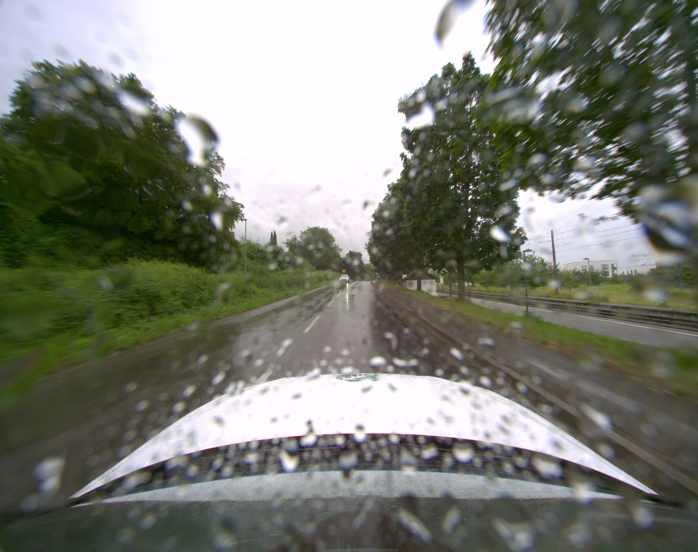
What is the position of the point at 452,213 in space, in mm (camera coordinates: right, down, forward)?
(4988, -3051, 13190)

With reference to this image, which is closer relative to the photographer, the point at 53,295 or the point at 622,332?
the point at 53,295

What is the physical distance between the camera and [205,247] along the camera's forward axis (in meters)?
24.4

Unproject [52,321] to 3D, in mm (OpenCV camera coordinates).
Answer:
(-5753, 889, 4980)

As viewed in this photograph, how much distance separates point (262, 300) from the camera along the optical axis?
46.3ft

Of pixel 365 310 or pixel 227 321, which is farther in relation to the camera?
pixel 365 310

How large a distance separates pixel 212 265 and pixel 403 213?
63.1 feet

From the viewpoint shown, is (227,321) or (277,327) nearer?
(277,327)

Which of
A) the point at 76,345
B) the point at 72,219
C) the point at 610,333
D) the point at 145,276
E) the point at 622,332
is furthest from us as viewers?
the point at 72,219

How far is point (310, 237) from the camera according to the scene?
72.6 meters

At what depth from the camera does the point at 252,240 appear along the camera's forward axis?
4797 centimetres

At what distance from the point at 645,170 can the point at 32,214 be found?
57.9 ft

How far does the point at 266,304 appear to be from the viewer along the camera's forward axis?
14.1 m

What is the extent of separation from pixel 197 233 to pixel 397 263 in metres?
18.9

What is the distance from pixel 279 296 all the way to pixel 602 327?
1796 centimetres

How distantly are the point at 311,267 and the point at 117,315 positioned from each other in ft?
198

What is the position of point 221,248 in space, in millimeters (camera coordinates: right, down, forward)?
(-11346, -2175, 22321)

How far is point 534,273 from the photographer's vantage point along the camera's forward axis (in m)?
44.5

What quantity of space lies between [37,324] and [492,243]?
1424 cm

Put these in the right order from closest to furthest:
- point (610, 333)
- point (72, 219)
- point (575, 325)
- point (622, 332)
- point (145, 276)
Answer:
point (145, 276)
point (610, 333)
point (622, 332)
point (575, 325)
point (72, 219)

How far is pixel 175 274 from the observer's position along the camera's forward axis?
9049 millimetres

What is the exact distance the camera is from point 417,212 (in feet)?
44.7

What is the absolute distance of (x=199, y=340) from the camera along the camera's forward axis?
10.1 metres
